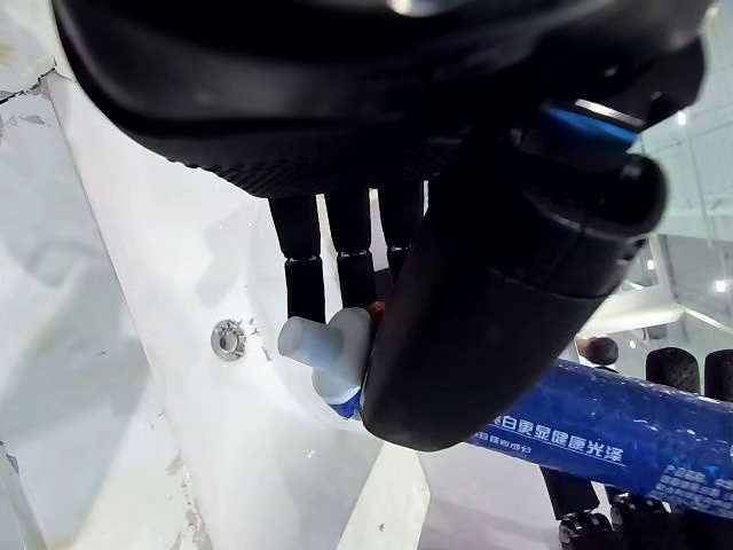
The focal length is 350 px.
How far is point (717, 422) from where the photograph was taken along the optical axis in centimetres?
10.0

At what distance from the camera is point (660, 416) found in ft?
0.328

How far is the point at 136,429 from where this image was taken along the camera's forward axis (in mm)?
221

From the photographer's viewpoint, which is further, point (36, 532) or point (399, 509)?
point (399, 509)

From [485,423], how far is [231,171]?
74 mm

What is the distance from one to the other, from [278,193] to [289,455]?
43.1 centimetres

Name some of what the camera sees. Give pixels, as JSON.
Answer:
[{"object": "tube", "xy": [623, 433]}]

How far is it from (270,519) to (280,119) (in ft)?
1.391

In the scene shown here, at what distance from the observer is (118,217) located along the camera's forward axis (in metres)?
0.251

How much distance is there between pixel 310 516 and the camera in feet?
1.234

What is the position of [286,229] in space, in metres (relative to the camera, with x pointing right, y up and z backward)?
(-0.037, 0.023, -0.132)

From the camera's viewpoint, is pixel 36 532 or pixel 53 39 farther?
pixel 53 39

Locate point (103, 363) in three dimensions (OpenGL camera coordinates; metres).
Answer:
(-0.176, -0.046, -0.214)

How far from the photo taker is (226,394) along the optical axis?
41.5 centimetres

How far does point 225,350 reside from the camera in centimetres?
43.1

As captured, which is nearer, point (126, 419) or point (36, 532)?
point (36, 532)

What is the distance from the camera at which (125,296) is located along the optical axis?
0.786 ft

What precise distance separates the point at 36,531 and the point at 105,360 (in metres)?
0.092
